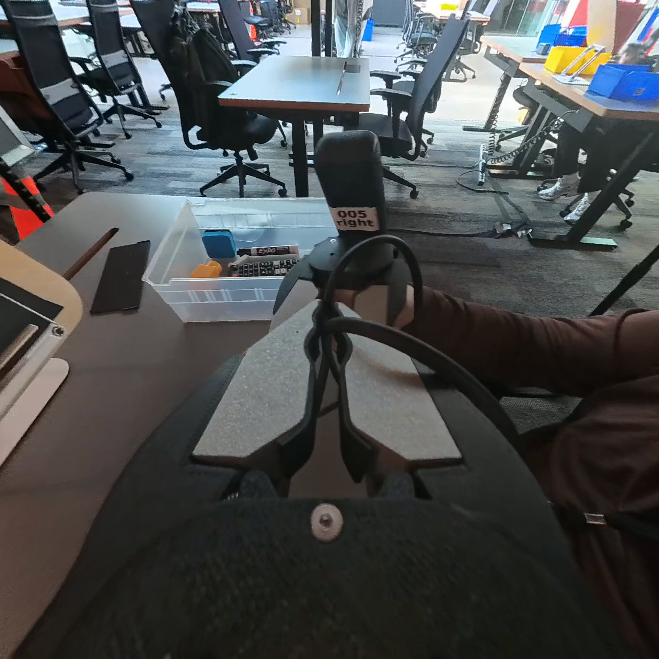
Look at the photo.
- Which has the lower depth value, the flat black slab at pixel [121, 274] or the dark table at pixel [125, 374]?
- The dark table.
- Looking at this photo, what's the depth of pixel [608, 639]?
- 4.1 centimetres.
- depth from camera for pixel [347, 620]
- 4.0 centimetres.
- Is it pixel [381, 64] or pixel [567, 228] that's farther from the camera?
- Pixel [381, 64].
